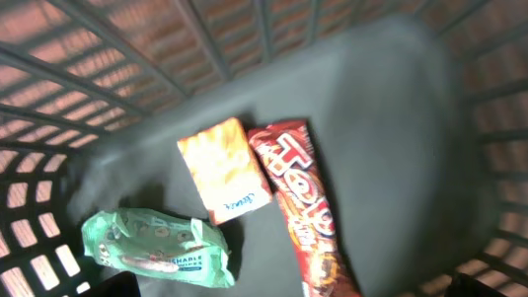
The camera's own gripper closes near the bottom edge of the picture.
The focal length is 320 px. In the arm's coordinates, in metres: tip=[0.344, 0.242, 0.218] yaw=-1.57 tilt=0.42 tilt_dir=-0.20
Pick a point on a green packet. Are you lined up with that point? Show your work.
Green packet: at (153, 245)
Where the gripper would land: (269, 206)
Offset right in the picture ≈ -0.094 m
Offset up in the picture ≈ -0.028 m
Picture right, in the arm's axes = (cos(yaw), sin(yaw)) = (cos(-1.57), sin(-1.57)) = (0.001, -1.000)
Picture up, in the arm's axes = (-sin(yaw), cos(yaw)) = (1.000, 0.001)
Move = offset right · picture right + offset up · picture up = -0.094 · (0.001, -1.000) + (-0.028) · (1.000, 0.001) = (-0.028, 0.094) m
Target = tip + move = (0.344, 0.242) + (-0.028, 0.094) = (0.316, 0.336) m
Length of the move = √((-0.028)² + 0.094²) = 0.098 m
Lined up (within 0.02 m)? 0.098 ≥ 0.02, so no
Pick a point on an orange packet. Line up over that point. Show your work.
Orange packet: at (232, 185)
Where the gripper would land: (269, 206)
Offset right in the picture ≈ -0.030 m
Offset up in the picture ≈ 0.020 m
Picture right, in the arm's axes = (cos(yaw), sin(yaw)) = (cos(-1.57), sin(-1.57)) = (0.001, -1.000)
Picture up, in the arm's axes = (-sin(yaw), cos(yaw)) = (1.000, 0.001)
Move = offset right · picture right + offset up · picture up = -0.030 · (0.001, -1.000) + 0.020 · (1.000, 0.001) = (0.020, 0.030) m
Target = tip + move = (0.344, 0.242) + (0.020, 0.030) = (0.364, 0.272) m
Length of the move = √(0.020² + 0.030²) = 0.036 m
Lined up before the move (within 0.02 m)? 0.036 ≥ 0.02, so no
